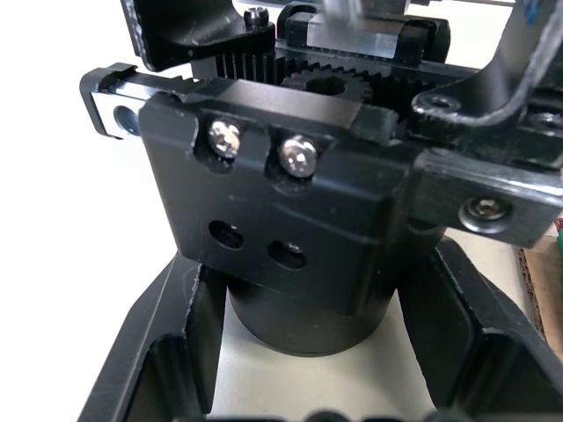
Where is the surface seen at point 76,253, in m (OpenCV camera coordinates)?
(-0.064, 0.014, 0.108)

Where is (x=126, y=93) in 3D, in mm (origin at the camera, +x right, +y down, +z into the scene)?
(-28, -21, 61)

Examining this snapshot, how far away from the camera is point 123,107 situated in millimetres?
62

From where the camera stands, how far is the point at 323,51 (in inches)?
2.77

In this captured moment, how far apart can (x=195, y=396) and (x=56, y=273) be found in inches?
2.62

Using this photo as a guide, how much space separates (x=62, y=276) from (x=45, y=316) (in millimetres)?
12

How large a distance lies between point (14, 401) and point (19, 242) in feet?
0.167

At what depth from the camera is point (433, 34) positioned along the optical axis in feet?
0.217

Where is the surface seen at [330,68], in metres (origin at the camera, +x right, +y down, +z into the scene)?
(0.009, -0.027, 0.066)

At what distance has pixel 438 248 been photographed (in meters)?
0.069

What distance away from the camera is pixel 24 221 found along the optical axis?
0.116 metres

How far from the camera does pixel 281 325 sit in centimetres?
7.5

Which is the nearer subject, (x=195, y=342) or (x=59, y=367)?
(x=195, y=342)

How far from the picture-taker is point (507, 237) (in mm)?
50

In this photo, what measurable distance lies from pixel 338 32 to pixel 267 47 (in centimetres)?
1.4

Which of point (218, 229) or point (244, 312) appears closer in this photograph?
point (218, 229)

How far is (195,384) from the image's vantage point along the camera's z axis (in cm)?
6.2

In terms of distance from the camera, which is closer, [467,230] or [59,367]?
[467,230]

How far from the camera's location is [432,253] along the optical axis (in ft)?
0.225

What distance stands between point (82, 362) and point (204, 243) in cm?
5.7

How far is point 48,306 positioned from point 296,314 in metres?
0.073
